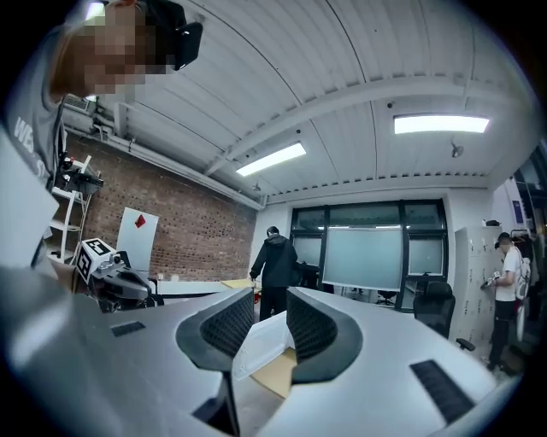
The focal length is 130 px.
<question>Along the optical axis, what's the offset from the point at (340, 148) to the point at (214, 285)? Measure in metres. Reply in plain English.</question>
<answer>Roughly 1.08 metres farther from the camera.</answer>
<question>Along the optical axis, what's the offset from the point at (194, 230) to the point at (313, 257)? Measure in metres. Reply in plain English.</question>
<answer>Roughly 0.47 metres farther from the camera.</answer>
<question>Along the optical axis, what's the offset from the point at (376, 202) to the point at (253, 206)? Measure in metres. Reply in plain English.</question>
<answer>Roughly 1.11 metres farther from the camera.</answer>
